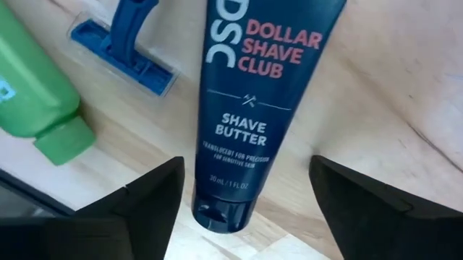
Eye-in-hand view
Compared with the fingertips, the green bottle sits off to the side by 3.4 inches to the left.
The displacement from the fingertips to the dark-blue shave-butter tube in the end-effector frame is 0.0 inches to the right, 2.3 inches up and 0.7 inches back.
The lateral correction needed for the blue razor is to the left.
